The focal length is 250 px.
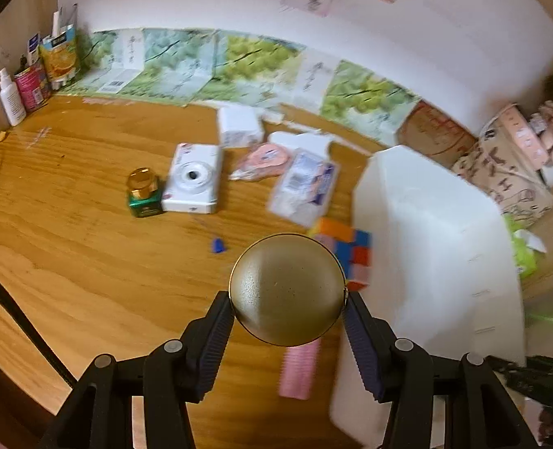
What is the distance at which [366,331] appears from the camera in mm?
77

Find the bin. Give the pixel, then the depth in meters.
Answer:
(428, 246), 0.314 meters

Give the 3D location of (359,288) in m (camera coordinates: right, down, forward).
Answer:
(0.073, 0.056, 0.208)

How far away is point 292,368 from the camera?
18.8 centimetres

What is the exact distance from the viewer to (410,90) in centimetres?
35.0

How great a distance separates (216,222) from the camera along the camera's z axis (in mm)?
263

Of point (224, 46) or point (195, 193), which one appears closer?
point (195, 193)

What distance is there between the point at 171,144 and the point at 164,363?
12.01 inches

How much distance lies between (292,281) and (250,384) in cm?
14.8

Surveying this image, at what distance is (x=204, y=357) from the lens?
0.068 m

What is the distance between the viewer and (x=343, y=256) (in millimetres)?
212

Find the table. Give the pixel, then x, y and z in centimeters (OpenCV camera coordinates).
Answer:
(81, 254), at (-21.1, 3.0, 20.8)

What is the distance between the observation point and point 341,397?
17.8 cm

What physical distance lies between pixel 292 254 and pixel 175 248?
0.560 ft

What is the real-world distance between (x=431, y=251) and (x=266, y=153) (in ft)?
0.878

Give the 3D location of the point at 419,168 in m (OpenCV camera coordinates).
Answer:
(0.185, -0.075, 0.283)

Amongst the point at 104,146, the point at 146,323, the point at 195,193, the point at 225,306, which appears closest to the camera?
the point at 225,306

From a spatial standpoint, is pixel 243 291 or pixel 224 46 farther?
pixel 224 46

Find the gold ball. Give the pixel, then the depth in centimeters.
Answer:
[287, 289], 10.4 centimeters

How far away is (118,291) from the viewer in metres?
0.202
